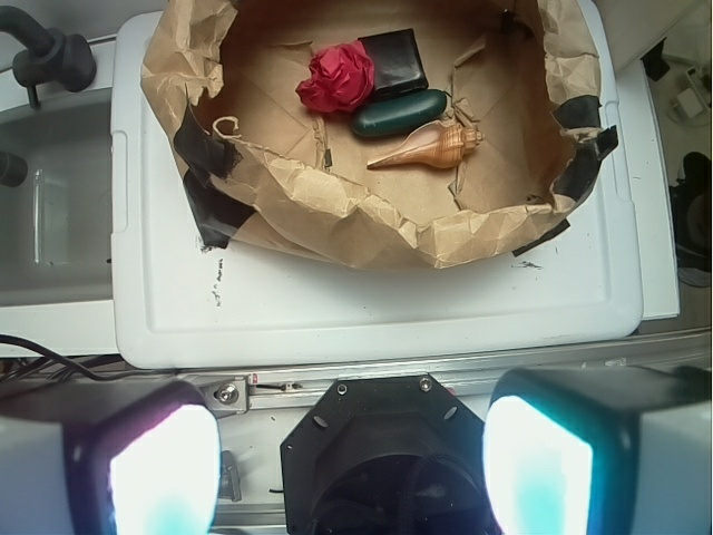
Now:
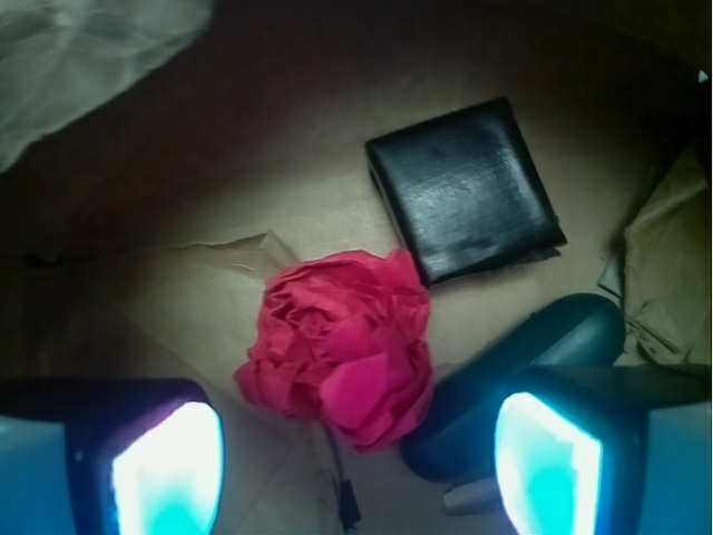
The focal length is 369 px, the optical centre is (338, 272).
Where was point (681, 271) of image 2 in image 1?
[479, 90]
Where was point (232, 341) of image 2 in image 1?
[289, 88]
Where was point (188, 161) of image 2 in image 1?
[282, 11]
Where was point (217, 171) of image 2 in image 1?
[293, 18]
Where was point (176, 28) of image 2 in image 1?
out of view
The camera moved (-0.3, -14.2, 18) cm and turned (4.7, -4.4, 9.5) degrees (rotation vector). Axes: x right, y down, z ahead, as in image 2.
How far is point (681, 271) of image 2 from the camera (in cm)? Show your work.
In image 1: (479, 90)
Lens distortion: too large to triangulate
Depth ≈ 11.2 cm
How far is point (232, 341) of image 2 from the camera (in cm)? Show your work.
In image 1: (289, 88)
Lens distortion: small
Without the rotation = (289, 88) rotated by (-4.7, 4.4, -9.5) degrees = (293, 134)
Disparity in y = 134 − 341 = -207 px
Pixels from centre = 134 − 272 = -138 px
Depth = (focal length × move down − pixels from centre × move ahead) ÷ disparity = (369 × (-14.2) − (-138) × 18) ÷ (-207) = (-5239.8 − (-2484)) ÷ (-207) = -2755.8 ÷ (-207) = 13.3 cm
